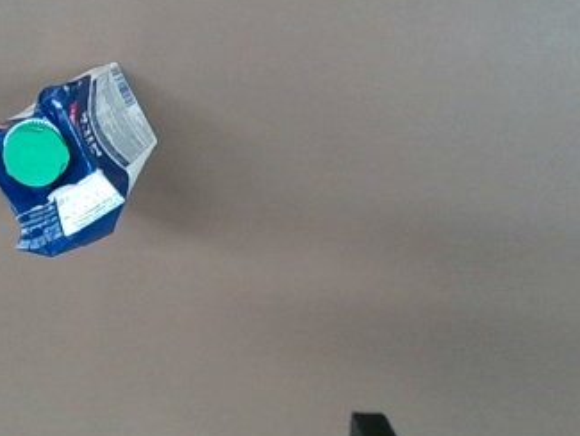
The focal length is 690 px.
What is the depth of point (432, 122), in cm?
53.6
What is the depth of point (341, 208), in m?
0.551
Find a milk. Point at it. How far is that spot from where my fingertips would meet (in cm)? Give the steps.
Where the fingertips would meet: at (153, 429), depth: about 16.4 cm
Milk: at (59, 163), depth: about 33.8 cm
Forward = object depth - fingertip depth = 33.8 - 16.4 = 17.4 cm
Right of the fingertips: about -5.7 cm
Down from the fingertips: about -6.7 cm
Distance = sqrt(forward^2 + right^2 + down^2) = sqrt(17.4^2 + (-5.7)^2 + (-6.7)^2) = 19.5 cm
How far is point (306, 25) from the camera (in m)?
0.522
